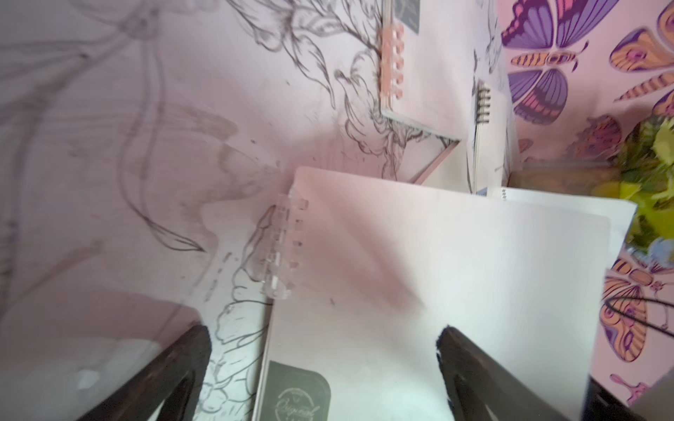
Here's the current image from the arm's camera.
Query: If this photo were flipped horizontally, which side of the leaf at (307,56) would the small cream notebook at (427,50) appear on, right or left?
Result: left
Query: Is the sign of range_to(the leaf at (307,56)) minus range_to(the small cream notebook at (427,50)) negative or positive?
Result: negative
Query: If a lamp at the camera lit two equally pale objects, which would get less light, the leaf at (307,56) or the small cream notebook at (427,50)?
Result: the small cream notebook
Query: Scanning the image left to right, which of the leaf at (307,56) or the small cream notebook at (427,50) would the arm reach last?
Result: the small cream notebook
